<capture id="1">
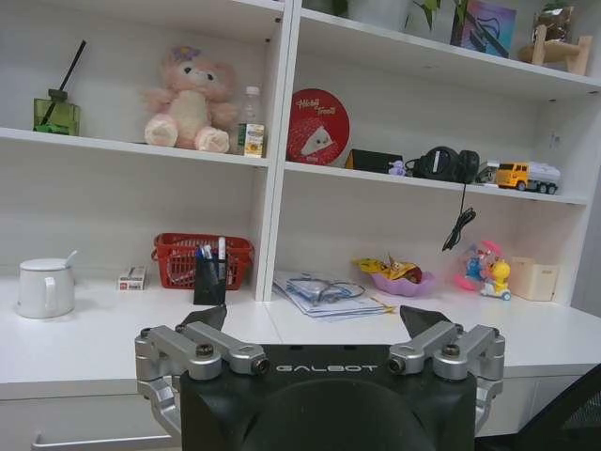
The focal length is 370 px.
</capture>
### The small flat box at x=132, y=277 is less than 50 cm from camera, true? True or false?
False

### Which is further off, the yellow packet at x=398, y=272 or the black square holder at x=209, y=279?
The yellow packet

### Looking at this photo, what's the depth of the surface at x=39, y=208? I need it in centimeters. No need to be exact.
Approx. 96 cm

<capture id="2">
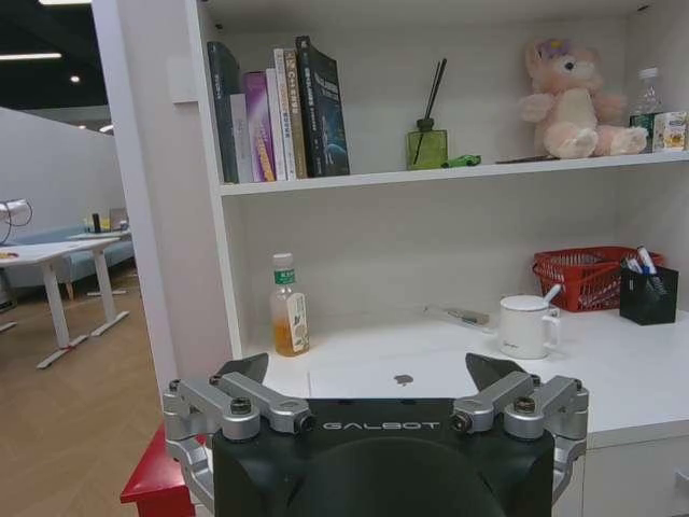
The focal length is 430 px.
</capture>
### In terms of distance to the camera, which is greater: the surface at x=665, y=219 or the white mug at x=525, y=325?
The surface at x=665, y=219

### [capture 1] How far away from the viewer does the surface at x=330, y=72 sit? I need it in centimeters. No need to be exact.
Approx. 109 cm

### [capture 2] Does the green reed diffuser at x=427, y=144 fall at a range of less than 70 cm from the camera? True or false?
False

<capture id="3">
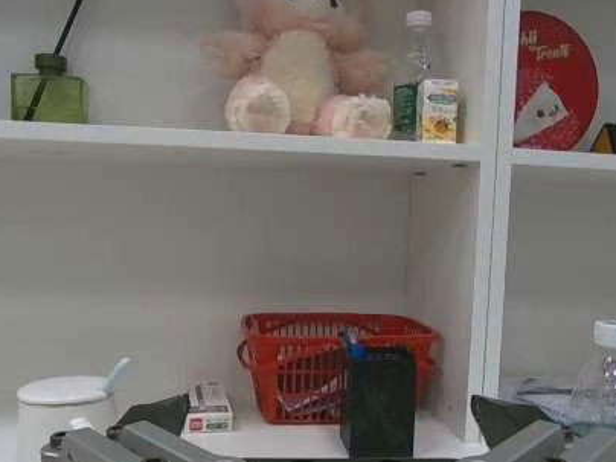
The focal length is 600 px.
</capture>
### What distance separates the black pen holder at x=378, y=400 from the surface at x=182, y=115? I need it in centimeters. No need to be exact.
Approx. 47 cm

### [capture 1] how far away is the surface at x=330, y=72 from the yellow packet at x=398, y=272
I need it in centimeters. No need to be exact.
Approx. 63 cm

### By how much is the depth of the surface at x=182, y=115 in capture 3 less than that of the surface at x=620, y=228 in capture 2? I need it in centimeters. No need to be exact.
25 cm

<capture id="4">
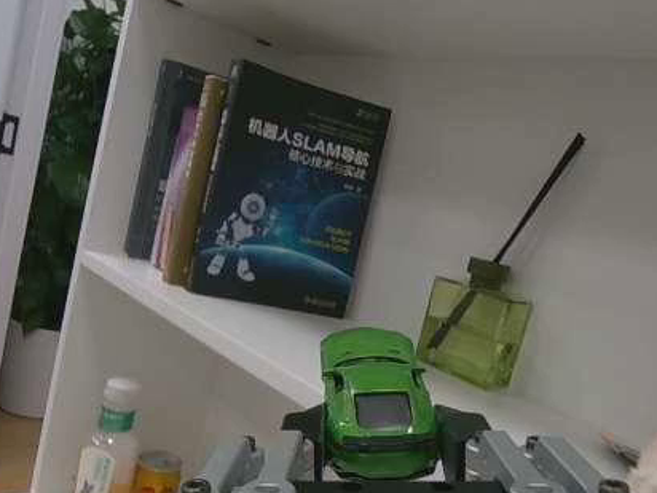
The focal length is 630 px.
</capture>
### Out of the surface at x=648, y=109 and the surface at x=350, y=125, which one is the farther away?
The surface at x=350, y=125

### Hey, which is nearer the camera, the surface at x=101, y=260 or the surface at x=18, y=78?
The surface at x=101, y=260

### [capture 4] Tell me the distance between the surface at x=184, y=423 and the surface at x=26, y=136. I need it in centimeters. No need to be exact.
Approx. 151 cm

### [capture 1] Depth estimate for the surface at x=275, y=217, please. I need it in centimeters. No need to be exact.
Approx. 86 cm

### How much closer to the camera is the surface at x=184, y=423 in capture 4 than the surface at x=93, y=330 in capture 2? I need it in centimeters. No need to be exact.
258 cm

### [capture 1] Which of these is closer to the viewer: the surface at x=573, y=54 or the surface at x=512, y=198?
The surface at x=573, y=54

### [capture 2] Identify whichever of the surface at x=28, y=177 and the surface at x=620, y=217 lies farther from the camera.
The surface at x=28, y=177

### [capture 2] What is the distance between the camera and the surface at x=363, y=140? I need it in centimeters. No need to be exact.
Approx. 99 cm

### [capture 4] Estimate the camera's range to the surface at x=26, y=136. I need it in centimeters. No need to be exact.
Approx. 208 cm

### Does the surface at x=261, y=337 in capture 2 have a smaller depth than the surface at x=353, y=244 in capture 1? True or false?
True

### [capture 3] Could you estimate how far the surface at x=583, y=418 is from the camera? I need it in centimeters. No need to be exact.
Approx. 49 cm

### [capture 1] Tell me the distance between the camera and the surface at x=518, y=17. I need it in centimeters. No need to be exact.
Approx. 120 cm

